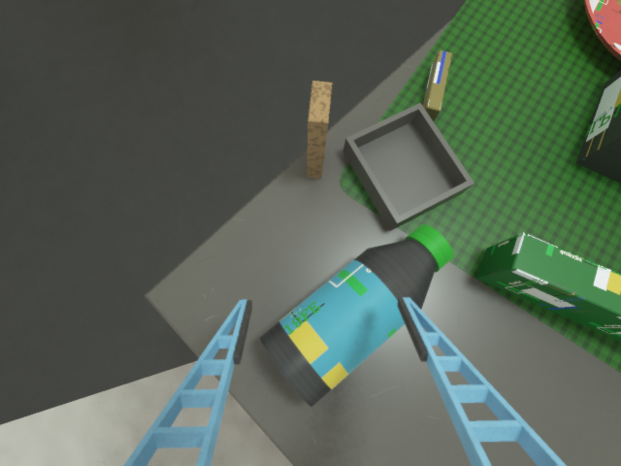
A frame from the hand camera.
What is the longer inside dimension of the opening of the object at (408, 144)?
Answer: 6.5 cm
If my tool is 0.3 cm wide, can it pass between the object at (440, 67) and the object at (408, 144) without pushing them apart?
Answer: Yes
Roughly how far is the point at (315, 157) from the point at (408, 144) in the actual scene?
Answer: 8.4 cm
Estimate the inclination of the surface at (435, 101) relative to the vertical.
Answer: 90 degrees
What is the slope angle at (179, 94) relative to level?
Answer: 0 degrees
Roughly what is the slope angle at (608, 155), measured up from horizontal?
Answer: 90 degrees
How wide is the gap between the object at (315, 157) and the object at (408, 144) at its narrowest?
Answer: 1.4 cm
